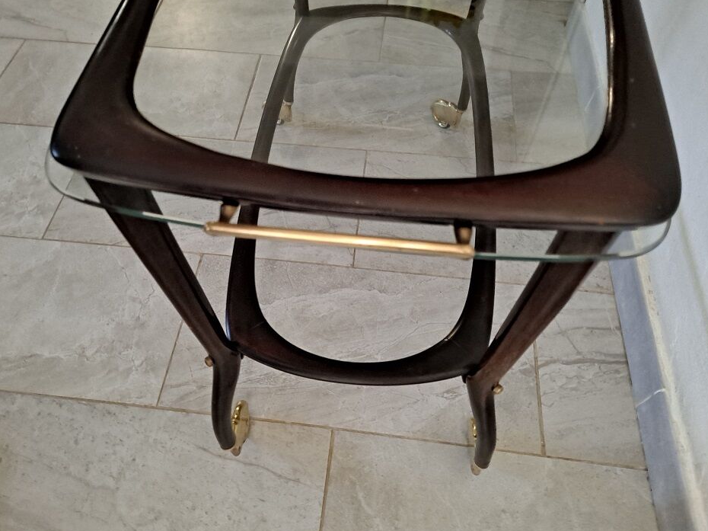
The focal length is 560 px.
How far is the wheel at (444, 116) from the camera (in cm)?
126.3
